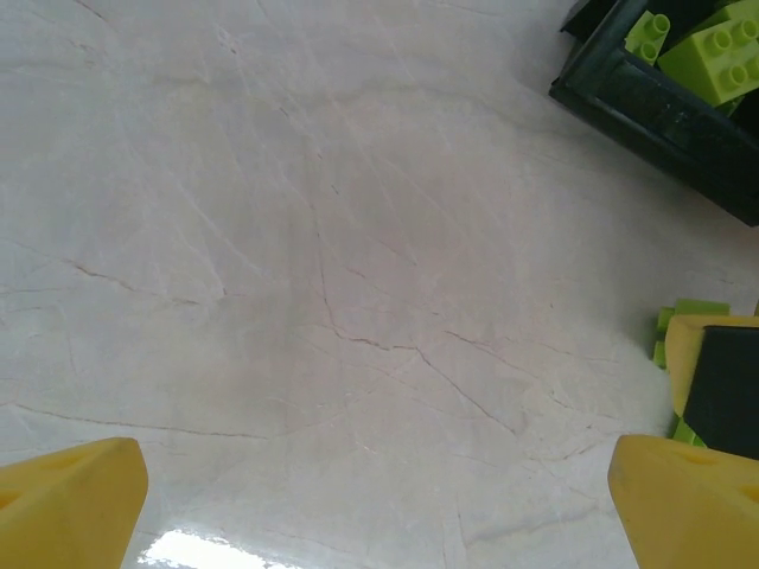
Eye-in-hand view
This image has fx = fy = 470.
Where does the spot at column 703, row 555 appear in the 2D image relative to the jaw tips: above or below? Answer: In the 2D image, the spot at column 703, row 555 is below the jaw tips.
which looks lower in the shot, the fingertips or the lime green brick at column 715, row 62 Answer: In the shot, the fingertips appear lower than the lime green brick at column 715, row 62.
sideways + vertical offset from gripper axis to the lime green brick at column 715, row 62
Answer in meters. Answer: The gripper should go 0.143 m to the right and 0.072 m up.
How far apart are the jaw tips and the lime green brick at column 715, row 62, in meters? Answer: Something like 0.217 m.
